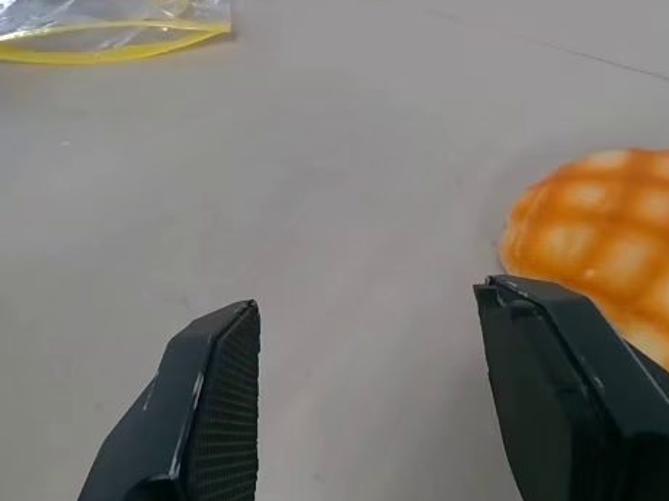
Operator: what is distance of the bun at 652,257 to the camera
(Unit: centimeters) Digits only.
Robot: 15.5
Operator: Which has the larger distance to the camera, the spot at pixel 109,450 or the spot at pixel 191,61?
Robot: spot at pixel 191,61
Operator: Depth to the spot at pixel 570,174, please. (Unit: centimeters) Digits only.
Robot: 18.3
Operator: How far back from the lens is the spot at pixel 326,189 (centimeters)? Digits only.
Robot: 21.5
